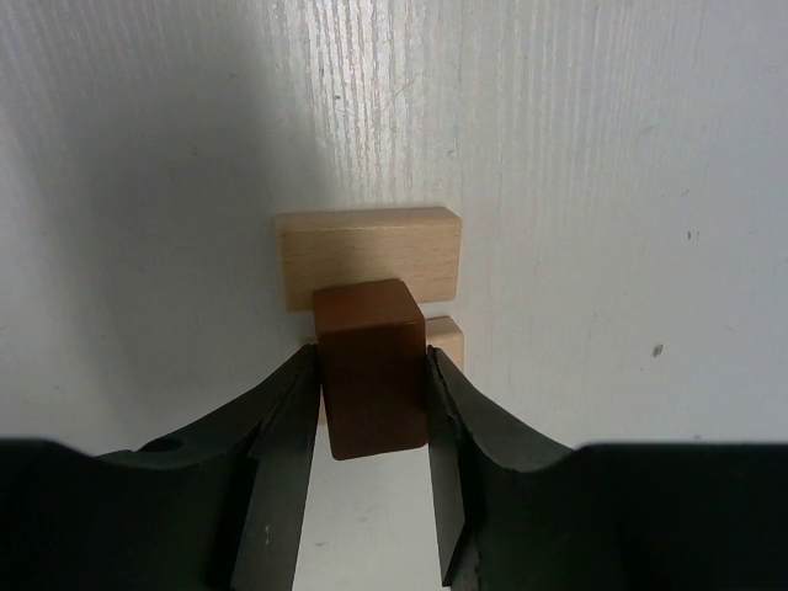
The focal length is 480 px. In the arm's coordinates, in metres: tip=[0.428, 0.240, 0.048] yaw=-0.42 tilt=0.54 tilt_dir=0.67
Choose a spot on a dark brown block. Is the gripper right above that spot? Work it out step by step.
Dark brown block: at (367, 323)
Spot straight below the gripper: (373, 356)
Gap right in the image ≈ -0.005 m
Gap up in the image ≈ 0.018 m
Image right, in the arm's axes = (cos(yaw), sin(yaw)) = (cos(-0.42), sin(-0.42)) = (0.913, -0.408)
Image up, in the arm's axes = (-sin(yaw), cos(yaw)) = (0.408, 0.913)
Move = gap right * image right + gap up * image up = -0.005 * (0.913, -0.408) + 0.018 * (0.408, 0.913) = (0.003, 0.018) m
Goal = tip + move = (0.428, 0.240) + (0.003, 0.018) = (0.431, 0.258) m
Distance to move = sqrt(0.003^2 + 0.018^2) = 0.018 m
Lined up (within 0.02 m)? 0.018 < 0.02, so yes
